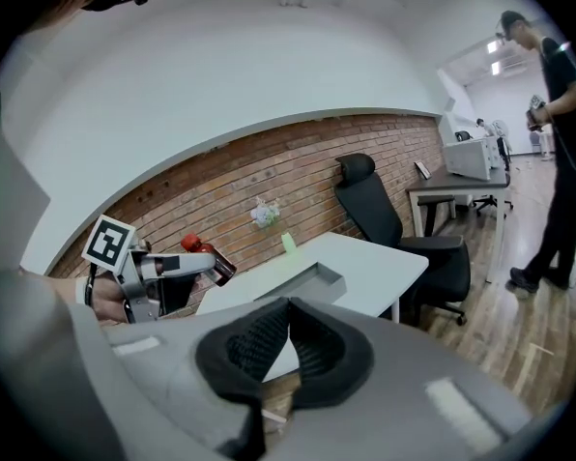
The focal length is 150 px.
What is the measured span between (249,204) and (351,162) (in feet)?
2.018

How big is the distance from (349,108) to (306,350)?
1.112 meters

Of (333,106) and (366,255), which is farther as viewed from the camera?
(333,106)

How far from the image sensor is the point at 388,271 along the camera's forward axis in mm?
376

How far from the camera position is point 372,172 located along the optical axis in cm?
84.8

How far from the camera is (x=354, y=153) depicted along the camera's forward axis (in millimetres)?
890

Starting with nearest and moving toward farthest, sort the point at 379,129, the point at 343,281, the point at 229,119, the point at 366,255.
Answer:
the point at 343,281 < the point at 366,255 < the point at 229,119 < the point at 379,129

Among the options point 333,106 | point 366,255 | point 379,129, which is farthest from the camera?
point 379,129

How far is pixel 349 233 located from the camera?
0.950 meters

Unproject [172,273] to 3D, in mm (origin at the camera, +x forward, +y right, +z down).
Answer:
(162, -155, 59)

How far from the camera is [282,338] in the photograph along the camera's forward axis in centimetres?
10.0

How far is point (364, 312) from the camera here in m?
0.295

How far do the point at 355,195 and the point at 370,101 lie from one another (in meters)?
0.735

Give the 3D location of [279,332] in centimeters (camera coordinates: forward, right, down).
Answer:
(9.7, -0.6, 7.7)

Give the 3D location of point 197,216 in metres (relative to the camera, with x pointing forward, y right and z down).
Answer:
(0.703, -0.482, -0.075)

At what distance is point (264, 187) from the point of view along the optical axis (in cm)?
77.4

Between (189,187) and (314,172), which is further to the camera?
(314,172)

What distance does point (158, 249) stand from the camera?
66.3 centimetres

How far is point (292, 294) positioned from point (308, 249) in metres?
0.342

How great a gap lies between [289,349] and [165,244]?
809 millimetres

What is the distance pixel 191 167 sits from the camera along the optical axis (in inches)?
26.00

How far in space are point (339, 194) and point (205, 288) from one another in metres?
0.906

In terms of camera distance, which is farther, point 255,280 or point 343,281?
point 255,280
